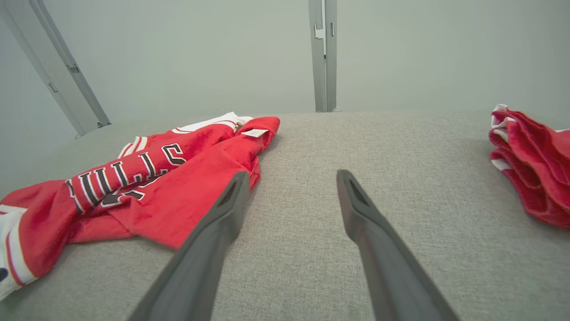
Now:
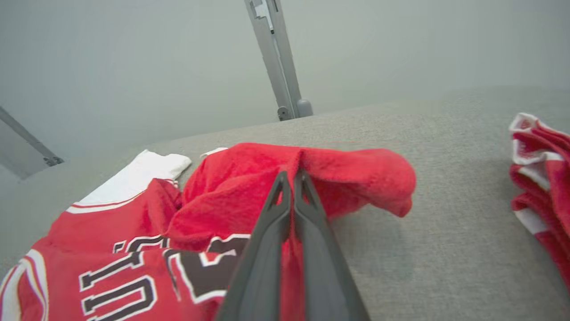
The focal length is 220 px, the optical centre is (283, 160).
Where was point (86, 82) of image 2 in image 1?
[162, 64]
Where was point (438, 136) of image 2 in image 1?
[448, 126]
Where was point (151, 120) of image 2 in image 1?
[205, 106]
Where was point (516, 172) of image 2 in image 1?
[492, 134]
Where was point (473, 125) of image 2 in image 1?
[473, 123]
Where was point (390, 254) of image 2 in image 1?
[412, 171]
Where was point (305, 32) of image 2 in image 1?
[351, 55]
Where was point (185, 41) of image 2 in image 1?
[254, 46]
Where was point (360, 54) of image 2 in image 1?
[392, 79]
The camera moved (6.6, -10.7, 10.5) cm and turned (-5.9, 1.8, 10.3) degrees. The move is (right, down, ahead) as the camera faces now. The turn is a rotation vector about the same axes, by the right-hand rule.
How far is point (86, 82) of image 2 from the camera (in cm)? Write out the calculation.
Same point in image 1: (162, 64)
Lens distortion: too large to triangulate
Depth by eye ≈ 64.8 cm
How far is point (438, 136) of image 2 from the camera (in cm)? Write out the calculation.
Same point in image 1: (448, 126)
Lens distortion: small
Corrected for the turn = (448, 126) rotated by (5.9, -1.8, -10.3) degrees = (431, 75)
Parallax in y = 75 - 136 = -61 px
Pixels from centre = 75 - 160 = -85 px
Depth = (focal length * move down - pixels from centre * move ahead) / parallax = (220 * (-10.7) - (-85) * 10.5) / (-61) = (-2354 - (-892.5)) / (-61) = -1461.5 / (-61) = 24.0 cm
